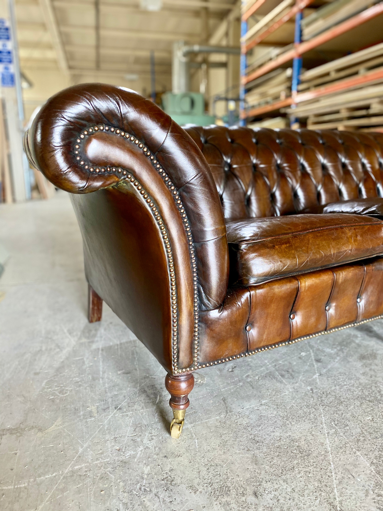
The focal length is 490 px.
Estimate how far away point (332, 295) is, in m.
1.288
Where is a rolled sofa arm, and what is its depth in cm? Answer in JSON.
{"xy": [128, 177], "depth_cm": 98.1}
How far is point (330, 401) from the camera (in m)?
1.246
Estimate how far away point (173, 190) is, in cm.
102.1
